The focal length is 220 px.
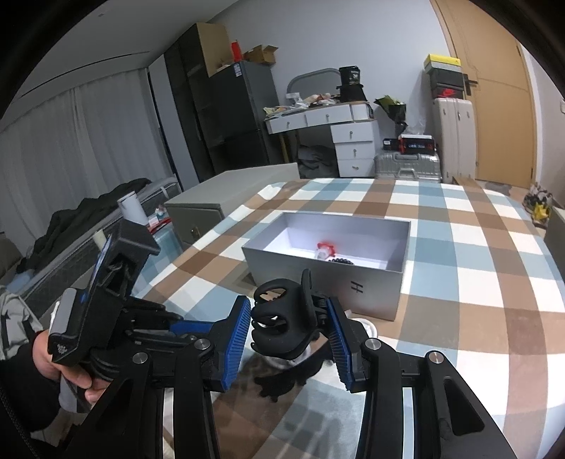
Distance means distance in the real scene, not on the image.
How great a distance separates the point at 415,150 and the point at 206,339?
4.965 feet

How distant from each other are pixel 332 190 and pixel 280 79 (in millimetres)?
2117

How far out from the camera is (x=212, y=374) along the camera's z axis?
0.06m

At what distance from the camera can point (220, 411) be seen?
145 millimetres

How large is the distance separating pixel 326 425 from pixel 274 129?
81.59 inches

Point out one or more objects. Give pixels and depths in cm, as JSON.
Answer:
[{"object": "grey cabinet", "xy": [226, 201], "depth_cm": 52.6}, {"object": "red ornament", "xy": [325, 245], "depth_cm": 30.3}]

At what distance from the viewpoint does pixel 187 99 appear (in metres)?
2.05

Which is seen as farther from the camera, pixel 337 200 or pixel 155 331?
pixel 337 200

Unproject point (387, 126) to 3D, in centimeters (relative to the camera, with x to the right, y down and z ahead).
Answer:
(89.4, -108.1, 162.3)

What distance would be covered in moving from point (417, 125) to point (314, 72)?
3.660ft

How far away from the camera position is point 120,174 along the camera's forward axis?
2.33 metres

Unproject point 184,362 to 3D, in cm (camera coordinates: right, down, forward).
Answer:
(-3.7, 4.2, 6.3)

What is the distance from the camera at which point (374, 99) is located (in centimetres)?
157.1

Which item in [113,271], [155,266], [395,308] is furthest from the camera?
[155,266]

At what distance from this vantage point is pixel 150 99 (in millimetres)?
2191

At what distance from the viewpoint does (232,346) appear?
0.260 feet

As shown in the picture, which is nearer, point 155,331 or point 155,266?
point 155,331

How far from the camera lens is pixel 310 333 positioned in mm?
111
